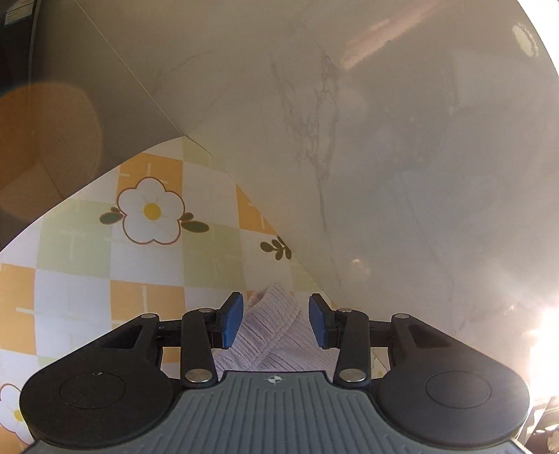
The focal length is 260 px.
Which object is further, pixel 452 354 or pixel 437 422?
pixel 452 354

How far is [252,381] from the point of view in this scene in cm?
5.7

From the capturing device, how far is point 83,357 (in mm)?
55

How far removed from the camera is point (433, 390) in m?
0.047

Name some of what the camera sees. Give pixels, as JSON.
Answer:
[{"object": "glossy marble wall", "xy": [349, 140]}, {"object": "tablecloth", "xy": [87, 244]}, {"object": "pants", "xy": [271, 325]}]

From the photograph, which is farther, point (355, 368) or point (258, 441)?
point (355, 368)

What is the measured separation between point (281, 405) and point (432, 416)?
3.5 centimetres

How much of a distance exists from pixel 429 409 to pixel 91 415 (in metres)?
0.077

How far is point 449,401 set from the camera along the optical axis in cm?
4.2

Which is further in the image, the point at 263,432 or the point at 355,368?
the point at 355,368

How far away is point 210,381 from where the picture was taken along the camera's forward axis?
0.057 meters

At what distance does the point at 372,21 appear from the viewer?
12.0 cm

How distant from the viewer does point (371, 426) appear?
0.135ft

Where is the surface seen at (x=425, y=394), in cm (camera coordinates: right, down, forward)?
(3.5, 3.8, 4.6)

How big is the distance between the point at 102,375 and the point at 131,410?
0.64 inches

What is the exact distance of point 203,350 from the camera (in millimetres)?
71

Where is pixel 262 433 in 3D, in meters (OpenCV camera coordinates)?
(-0.003, 0.040, 0.041)

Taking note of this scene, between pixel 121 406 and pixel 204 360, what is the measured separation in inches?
1.13
